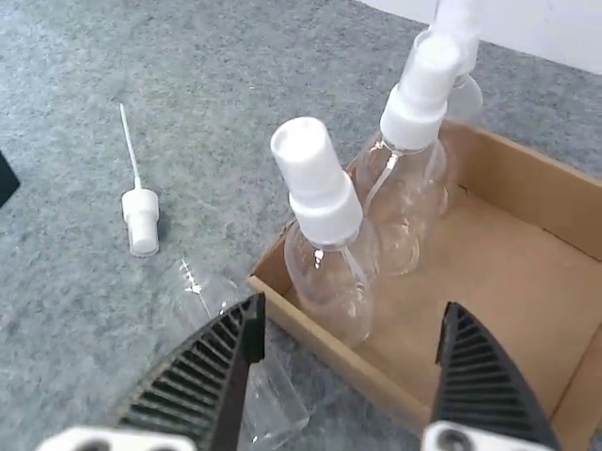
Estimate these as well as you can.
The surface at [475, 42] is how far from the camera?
180 mm
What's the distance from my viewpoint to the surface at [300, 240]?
159 mm
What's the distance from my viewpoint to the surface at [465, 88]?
199 mm
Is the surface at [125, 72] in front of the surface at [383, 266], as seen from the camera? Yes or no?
no
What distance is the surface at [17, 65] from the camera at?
396 mm
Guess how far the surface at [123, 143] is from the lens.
332 mm
